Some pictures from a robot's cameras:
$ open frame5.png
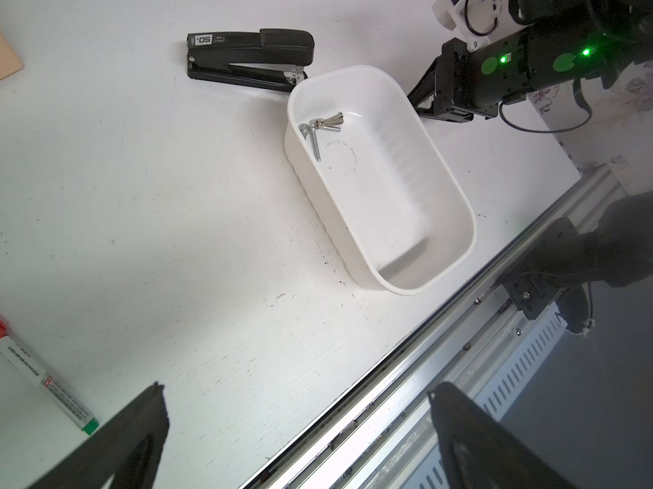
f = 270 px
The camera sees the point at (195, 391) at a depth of 9.6in.
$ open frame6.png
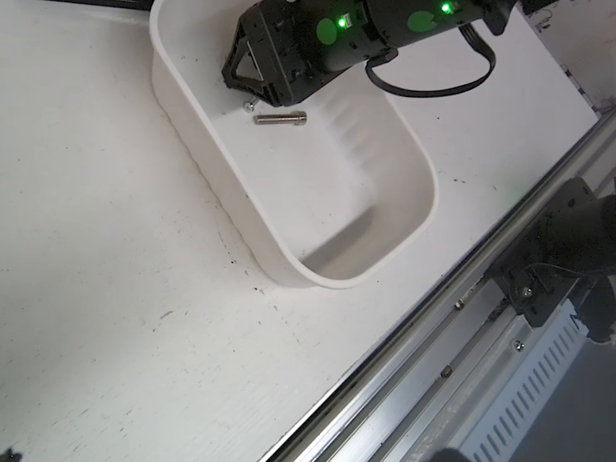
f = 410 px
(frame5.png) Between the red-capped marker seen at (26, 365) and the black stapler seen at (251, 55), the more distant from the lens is the black stapler.
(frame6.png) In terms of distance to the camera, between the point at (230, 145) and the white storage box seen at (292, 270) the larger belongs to the point at (230, 145).
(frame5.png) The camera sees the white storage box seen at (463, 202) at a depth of 13.4in.
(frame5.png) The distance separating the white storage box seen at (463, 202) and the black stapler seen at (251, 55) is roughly 11.7in.
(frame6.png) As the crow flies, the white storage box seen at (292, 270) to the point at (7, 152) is 8.5in.
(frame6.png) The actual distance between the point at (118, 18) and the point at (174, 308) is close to 9.3in.
